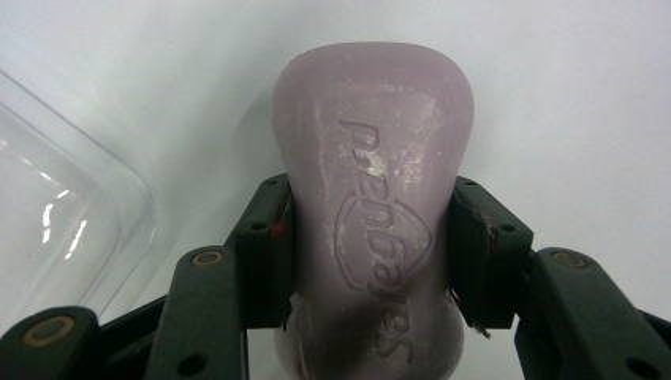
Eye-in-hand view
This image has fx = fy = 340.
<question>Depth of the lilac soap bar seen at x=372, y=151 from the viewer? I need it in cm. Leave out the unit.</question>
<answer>6.7</answer>
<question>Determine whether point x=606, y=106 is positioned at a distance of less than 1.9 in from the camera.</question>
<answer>no</answer>
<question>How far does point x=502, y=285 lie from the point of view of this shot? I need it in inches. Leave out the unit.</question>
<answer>2.8</answer>
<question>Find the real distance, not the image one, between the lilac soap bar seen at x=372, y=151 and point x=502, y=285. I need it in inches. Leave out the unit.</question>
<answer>1.5</answer>
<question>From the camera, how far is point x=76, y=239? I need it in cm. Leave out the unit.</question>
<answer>12.8</answer>
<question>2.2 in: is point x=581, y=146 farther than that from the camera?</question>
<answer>yes</answer>
